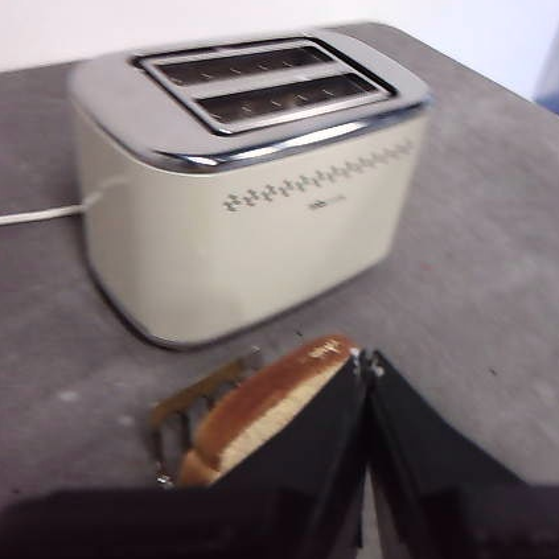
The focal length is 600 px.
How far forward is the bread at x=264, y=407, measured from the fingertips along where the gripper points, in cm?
11.9 cm.

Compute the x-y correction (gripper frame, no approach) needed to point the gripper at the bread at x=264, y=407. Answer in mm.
Left 47 mm / down 93 mm.

